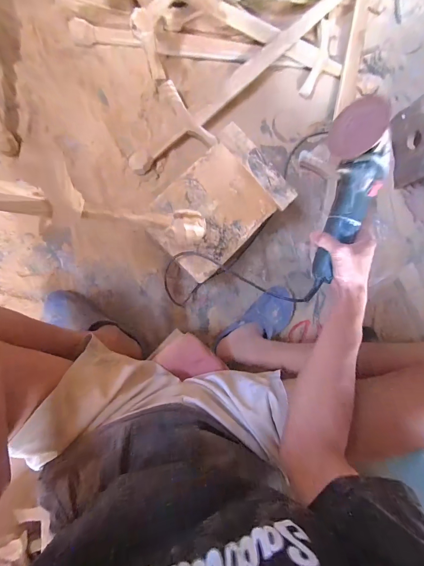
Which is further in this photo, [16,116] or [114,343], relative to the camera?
[16,116]

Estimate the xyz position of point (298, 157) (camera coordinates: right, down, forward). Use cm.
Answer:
(26.9, -39.0, 86.4)

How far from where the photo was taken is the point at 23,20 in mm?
749

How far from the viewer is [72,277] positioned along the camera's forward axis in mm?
750

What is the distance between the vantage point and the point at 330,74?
0.88 m

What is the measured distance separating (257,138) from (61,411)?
84.8 cm

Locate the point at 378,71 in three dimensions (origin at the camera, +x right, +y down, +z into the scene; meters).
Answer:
(0.545, -0.693, 0.910)

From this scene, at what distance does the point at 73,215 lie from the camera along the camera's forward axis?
738 mm

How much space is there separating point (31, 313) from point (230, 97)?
2.637 ft

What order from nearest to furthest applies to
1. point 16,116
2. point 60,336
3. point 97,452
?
point 97,452, point 60,336, point 16,116

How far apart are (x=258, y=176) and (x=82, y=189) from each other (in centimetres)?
47.7

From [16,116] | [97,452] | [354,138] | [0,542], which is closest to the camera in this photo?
[97,452]

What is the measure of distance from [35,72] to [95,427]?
0.89 metres

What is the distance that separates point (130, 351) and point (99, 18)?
0.93m

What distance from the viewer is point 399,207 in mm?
922

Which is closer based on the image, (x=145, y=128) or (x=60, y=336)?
(x=60, y=336)

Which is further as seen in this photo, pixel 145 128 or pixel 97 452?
pixel 145 128

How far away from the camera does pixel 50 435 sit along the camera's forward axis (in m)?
0.39

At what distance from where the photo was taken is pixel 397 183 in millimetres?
903

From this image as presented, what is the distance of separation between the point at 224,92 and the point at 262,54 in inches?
6.71

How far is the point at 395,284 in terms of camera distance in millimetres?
877

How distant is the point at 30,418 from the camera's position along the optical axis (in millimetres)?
380

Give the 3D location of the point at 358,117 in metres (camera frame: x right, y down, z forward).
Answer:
(0.238, -0.270, 0.451)
